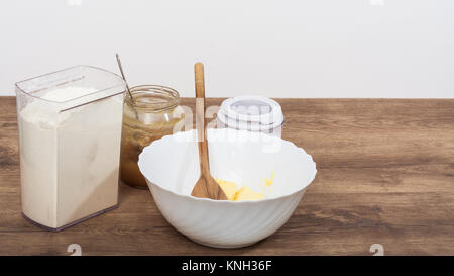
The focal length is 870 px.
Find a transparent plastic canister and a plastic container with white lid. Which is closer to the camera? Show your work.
Transparent plastic canister: at (69, 145), depth ≈ 115.8 cm
Plastic container with white lid: at (251, 114), depth ≈ 133.2 cm
Comparison: 115.8 < 133.2
Answer: transparent plastic canister
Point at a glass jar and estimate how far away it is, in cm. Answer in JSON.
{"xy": [146, 125], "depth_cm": 128.1}
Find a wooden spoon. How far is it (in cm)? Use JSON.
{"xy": [205, 175], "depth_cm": 121.0}
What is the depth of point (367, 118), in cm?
156.7
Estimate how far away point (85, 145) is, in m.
1.179
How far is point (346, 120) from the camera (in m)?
1.554
